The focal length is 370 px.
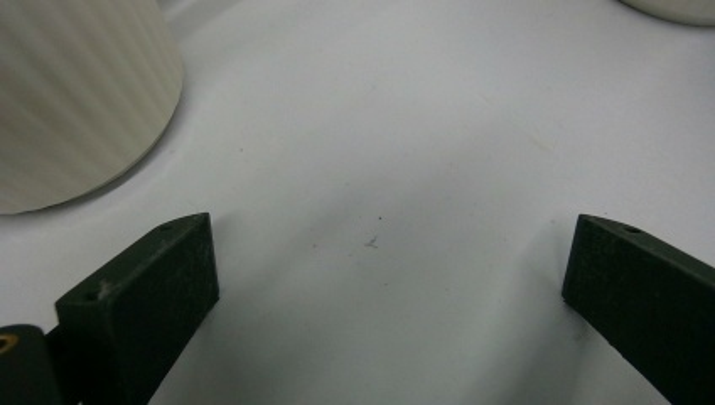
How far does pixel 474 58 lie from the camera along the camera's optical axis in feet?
0.450

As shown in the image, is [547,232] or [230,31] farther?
[230,31]

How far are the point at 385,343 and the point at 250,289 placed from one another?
3.9 centimetres

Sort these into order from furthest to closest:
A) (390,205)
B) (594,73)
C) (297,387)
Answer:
(594,73) > (390,205) > (297,387)

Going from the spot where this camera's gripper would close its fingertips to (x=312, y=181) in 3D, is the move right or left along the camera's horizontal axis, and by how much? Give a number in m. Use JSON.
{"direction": "left", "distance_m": 0.024}

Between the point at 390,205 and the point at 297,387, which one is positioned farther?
the point at 390,205

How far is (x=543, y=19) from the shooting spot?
0.147m

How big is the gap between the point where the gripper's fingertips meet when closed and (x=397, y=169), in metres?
0.018

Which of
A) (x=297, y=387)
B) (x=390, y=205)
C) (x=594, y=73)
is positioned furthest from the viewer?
(x=594, y=73)

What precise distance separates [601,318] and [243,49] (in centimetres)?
14.0

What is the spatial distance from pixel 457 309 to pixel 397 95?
7.5 cm

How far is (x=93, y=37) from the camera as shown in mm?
85

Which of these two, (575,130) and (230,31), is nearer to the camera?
(575,130)

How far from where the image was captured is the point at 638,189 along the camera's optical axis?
4.43 inches

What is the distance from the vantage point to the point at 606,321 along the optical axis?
73 mm

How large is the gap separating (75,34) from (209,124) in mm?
46

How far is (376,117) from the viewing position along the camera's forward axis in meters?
0.125

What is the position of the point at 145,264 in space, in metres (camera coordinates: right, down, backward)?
(-0.034, 0.010, -0.059)

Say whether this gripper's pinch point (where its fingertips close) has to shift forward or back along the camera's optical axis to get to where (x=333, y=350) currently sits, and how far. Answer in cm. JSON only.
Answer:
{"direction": "back", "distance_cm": 2.1}

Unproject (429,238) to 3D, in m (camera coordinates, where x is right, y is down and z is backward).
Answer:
(0.021, 0.010, -0.106)

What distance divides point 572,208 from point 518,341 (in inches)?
1.75

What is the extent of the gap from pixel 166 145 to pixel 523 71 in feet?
0.421

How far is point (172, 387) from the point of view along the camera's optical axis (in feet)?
0.289

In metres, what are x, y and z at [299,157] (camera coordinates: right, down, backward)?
(-0.019, -0.014, -0.118)

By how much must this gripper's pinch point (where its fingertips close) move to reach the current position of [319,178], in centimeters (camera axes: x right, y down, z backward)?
(-2.1, -1.5, -0.1)

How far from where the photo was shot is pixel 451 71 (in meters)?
0.134

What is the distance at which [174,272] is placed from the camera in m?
0.066
